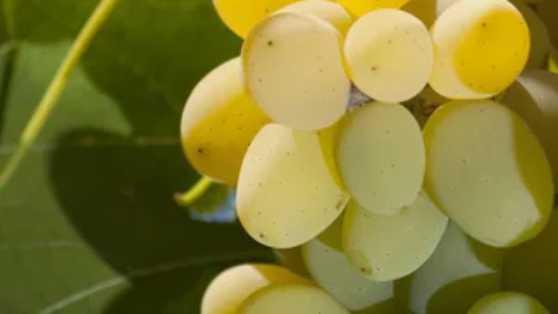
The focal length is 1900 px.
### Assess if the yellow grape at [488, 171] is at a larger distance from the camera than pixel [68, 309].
no

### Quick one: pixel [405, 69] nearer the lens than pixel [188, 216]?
yes

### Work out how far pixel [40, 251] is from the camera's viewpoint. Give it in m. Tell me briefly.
0.370 metres or so.

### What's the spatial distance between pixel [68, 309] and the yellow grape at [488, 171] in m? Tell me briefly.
I get 0.118 metres.

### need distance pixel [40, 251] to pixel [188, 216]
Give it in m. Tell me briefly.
That's roughly 0.030 metres.

